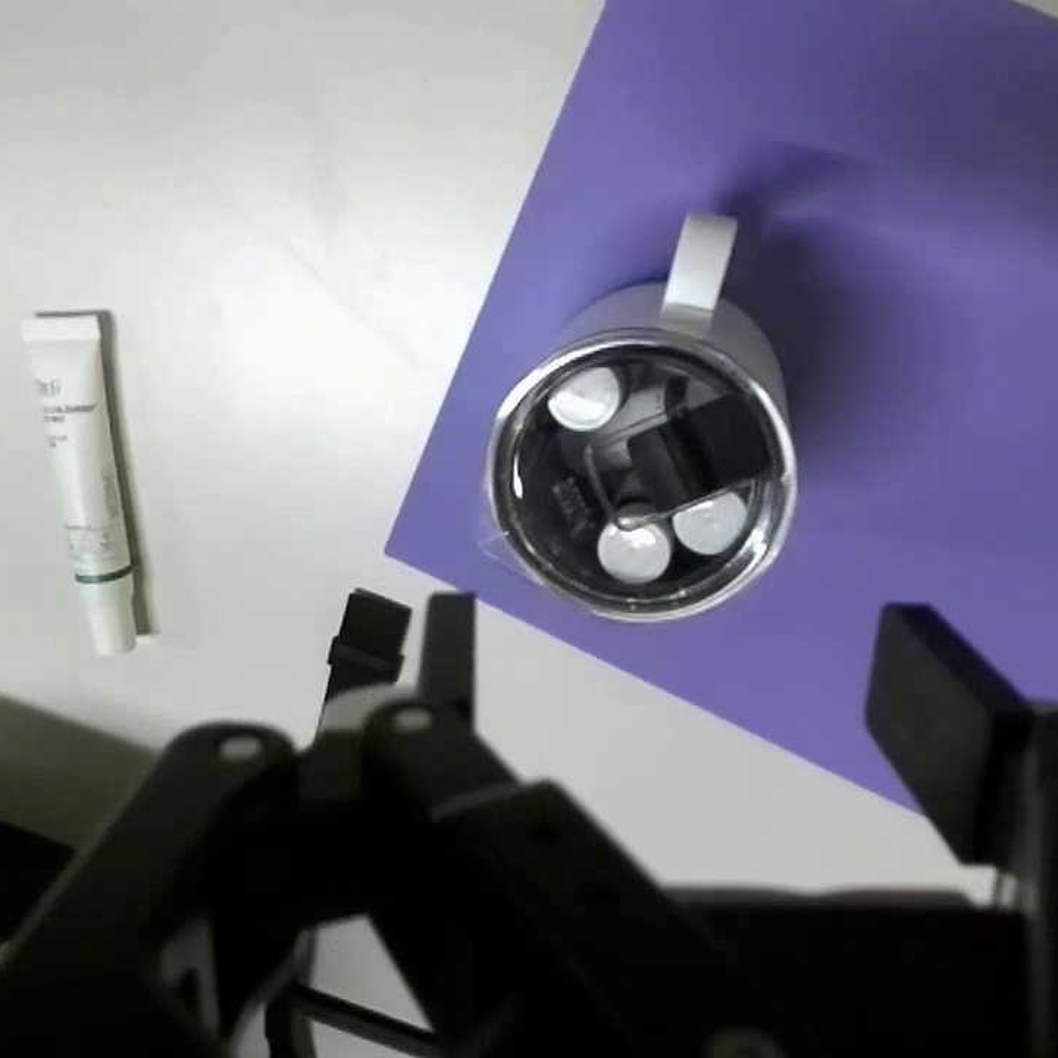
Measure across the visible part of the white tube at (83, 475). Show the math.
Actual size ~ 14.2 cm
Endpoints: (59, 316), (111, 654)
Size in the image = sqrt((111 - 59)**2 + (654 - 316)**2) = 342 px
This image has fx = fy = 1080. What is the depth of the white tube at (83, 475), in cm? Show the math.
Depth = focal length * actual size / size in the image = 1080 * 14.2 / 342 = 44.8 cm
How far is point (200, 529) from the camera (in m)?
0.452
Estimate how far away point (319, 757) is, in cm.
12.3
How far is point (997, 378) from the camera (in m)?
0.362
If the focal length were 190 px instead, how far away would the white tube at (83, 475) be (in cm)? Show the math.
Depth = focal length * actual size / size in the image = 190 * 14.2 / 342 = 7.9 cm
